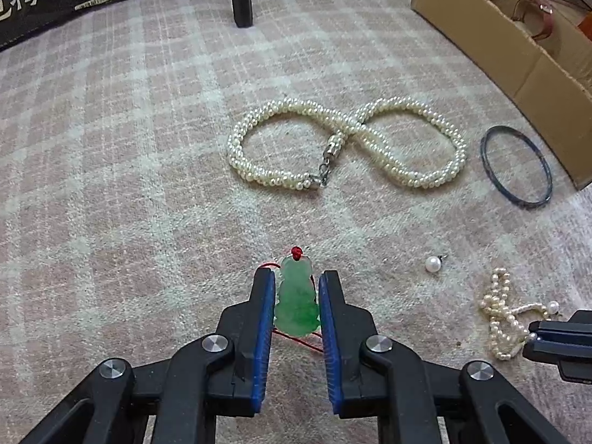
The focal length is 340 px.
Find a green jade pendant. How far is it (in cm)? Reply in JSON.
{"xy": [297, 313], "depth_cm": 11.6}
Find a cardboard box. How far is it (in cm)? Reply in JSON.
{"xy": [562, 82], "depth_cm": 18.1}
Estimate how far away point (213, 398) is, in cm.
6.6
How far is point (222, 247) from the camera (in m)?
0.160
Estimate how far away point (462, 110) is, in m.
0.225
